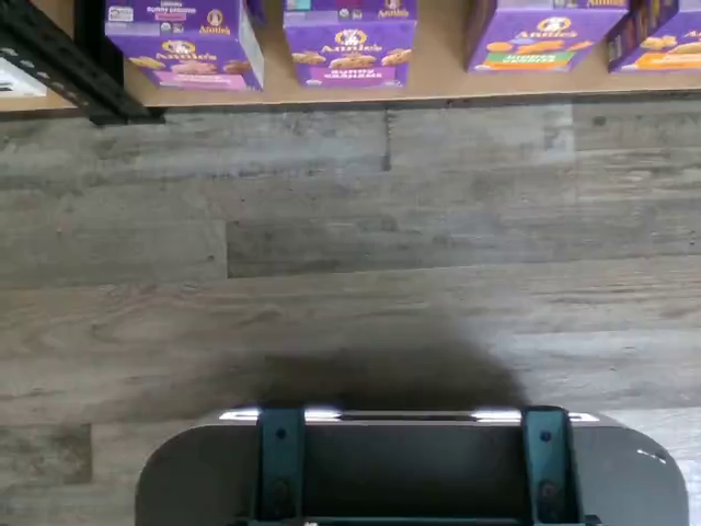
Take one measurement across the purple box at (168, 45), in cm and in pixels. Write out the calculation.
Actual span ≈ 15.7 cm
Edge pixels: (116, 45), (257, 45)
Span in the image = 257 - 116 = 141 px
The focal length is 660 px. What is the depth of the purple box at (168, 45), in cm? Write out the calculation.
Depth = focal length × actual span / span in the image = 660 × 15.7 / 141 = 73.5 cm
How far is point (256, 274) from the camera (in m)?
0.942
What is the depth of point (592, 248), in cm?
93.9
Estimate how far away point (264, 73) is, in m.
0.883
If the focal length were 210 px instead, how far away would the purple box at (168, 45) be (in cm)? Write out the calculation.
Depth = focal length × actual span / span in the image = 210 × 15.7 / 141 = 23.4 cm
